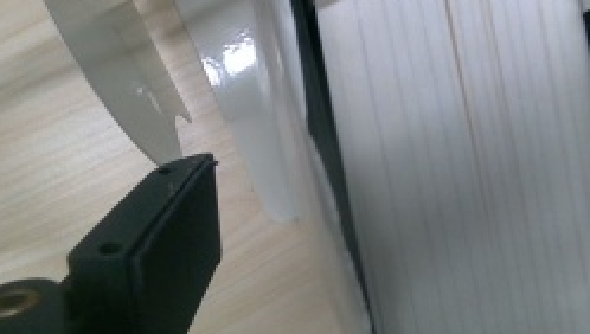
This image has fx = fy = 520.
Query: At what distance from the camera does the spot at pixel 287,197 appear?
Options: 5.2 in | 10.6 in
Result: 10.6 in
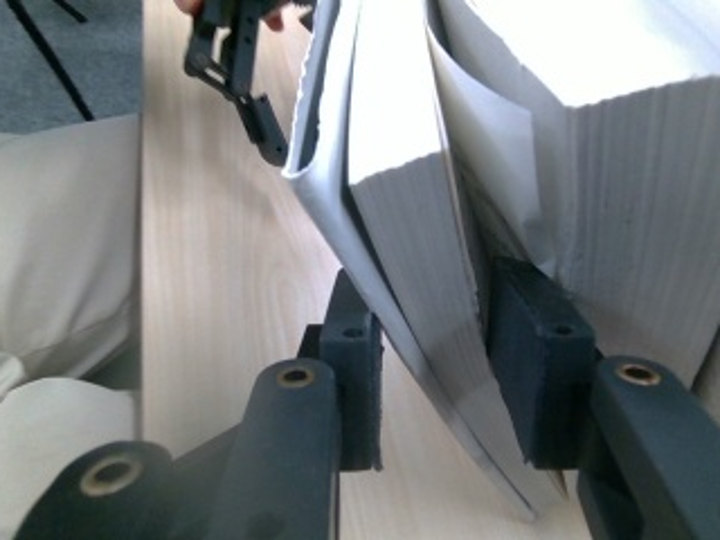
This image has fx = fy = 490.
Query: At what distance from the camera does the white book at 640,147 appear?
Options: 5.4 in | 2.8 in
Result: 2.8 in
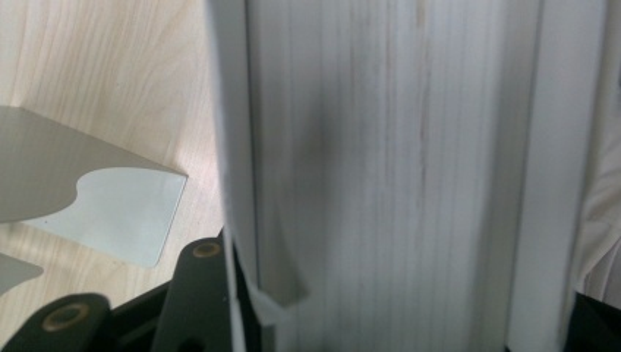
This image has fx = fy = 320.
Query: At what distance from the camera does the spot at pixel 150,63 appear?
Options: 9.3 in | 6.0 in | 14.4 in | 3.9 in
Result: 9.3 in
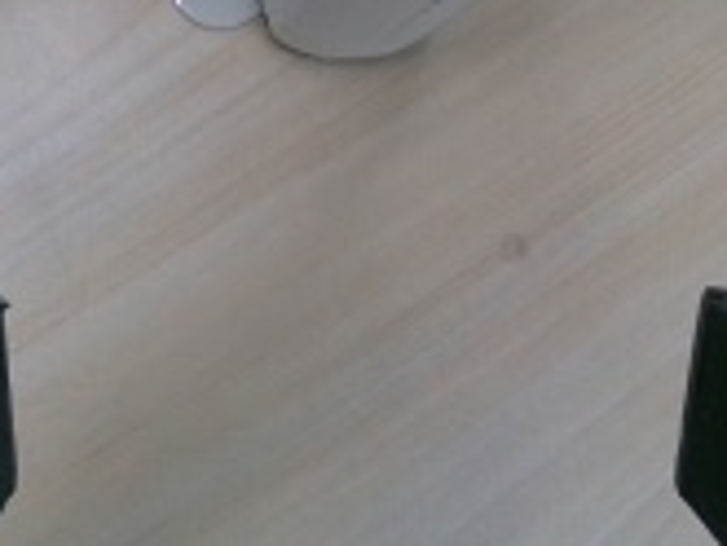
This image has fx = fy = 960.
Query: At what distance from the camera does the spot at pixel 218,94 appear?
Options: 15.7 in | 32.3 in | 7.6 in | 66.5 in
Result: 7.6 in
